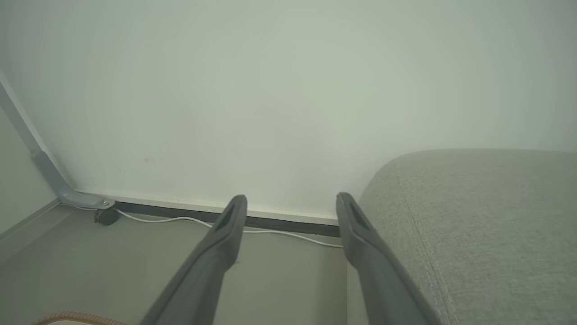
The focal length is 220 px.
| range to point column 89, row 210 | 79.6 centimeters |
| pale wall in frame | Yes |
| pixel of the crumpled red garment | Not in this picture |
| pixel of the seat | column 487, row 226 |
